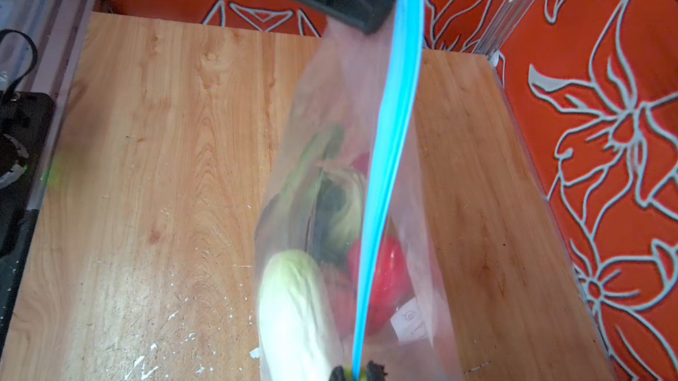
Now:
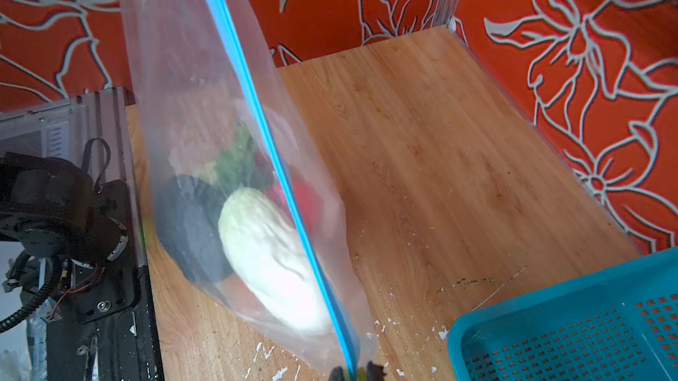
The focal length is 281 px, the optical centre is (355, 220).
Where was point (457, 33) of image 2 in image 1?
[496, 69]
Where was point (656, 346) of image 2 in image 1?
out of view
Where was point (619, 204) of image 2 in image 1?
[611, 321]
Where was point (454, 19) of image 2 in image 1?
[499, 53]
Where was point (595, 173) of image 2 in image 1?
[596, 278]
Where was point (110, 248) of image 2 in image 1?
out of view
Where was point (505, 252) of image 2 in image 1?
[471, 336]
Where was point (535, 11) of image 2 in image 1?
[588, 77]
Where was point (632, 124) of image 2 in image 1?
[655, 242]
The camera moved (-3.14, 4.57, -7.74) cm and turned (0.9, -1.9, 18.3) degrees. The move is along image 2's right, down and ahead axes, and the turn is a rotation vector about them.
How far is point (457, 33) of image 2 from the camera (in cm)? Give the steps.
Same point in image 1: (496, 69)
Lens distortion: small, but non-square pixels can throw off triangulation
Estimated depth ≈ 70.1 cm
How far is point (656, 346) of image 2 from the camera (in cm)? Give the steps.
Same point in image 1: out of view, so can't triangulate
Estimated depth ≈ 38.5 cm
